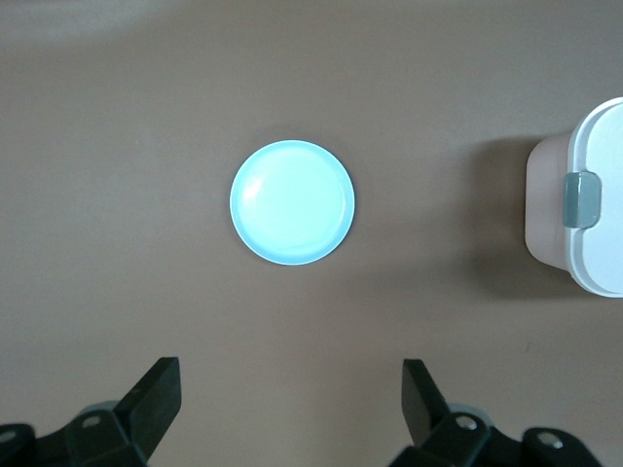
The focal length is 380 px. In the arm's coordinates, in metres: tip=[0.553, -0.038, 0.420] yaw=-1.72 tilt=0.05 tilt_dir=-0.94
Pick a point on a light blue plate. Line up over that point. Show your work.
Light blue plate: at (293, 195)
Where the gripper would land: (299, 264)
Error right in the image ~ -0.007 m
Error up in the image ~ 0.105 m
Image right, in the arm's axes = (cos(yaw), sin(yaw)) = (cos(-1.72), sin(-1.72)) = (-0.149, -0.989)
Image up, in the arm's axes = (-sin(yaw), cos(yaw)) = (0.989, -0.149)
Move = error right * image right + error up * image up = -0.007 * (-0.149, -0.989) + 0.105 * (0.989, -0.149) = (0.105, -0.009) m
New position = tip + move = (0.553, -0.038) + (0.105, -0.009) = (0.658, -0.047) m
Distance to move = sqrt(0.105**2 + (-0.009)**2) = 0.105 m
Lined up before moving (within 0.02 m)? 0.105 >= 0.02, so no
